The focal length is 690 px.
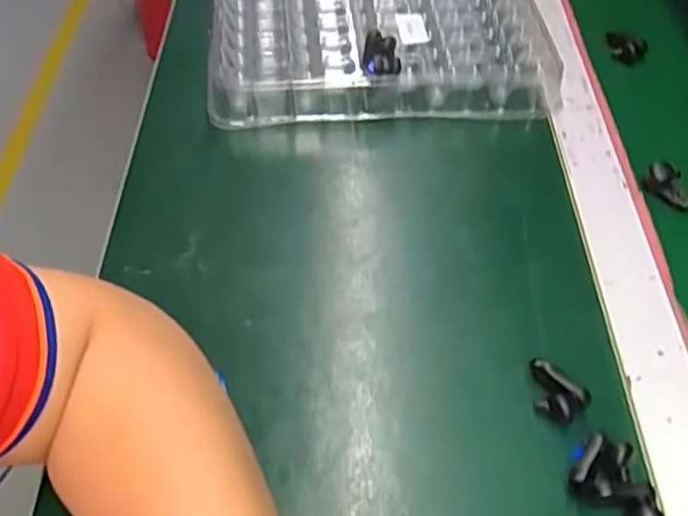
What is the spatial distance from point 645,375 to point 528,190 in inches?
5.85

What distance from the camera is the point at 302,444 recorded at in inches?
13.58

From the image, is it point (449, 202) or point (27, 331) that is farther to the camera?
point (449, 202)

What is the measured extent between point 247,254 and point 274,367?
79 mm

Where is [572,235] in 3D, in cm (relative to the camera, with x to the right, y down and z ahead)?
(14.5, -1.4, 43.6)

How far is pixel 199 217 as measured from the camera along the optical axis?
0.440 metres

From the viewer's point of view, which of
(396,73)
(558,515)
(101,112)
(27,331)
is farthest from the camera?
(101,112)

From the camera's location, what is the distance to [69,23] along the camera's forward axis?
199.0 cm

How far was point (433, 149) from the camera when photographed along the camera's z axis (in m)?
0.482

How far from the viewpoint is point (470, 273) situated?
41.9cm

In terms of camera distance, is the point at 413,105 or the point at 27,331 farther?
the point at 413,105

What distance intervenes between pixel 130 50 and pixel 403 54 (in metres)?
1.377

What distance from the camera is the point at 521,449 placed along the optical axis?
35.0 centimetres

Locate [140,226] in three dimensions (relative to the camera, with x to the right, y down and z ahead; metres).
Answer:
(-0.129, -0.020, 0.435)

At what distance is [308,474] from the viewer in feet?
1.100

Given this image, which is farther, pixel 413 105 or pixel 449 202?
pixel 413 105

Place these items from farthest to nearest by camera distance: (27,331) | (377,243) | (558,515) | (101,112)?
(101,112) → (377,243) → (558,515) → (27,331)

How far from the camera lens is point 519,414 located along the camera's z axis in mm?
362

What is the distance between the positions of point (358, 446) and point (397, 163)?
0.206 meters

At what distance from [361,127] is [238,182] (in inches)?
3.96

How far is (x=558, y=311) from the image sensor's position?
403 millimetres

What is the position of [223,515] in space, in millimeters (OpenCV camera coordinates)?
(-44, 95, 252)

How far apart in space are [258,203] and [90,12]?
1.725 m
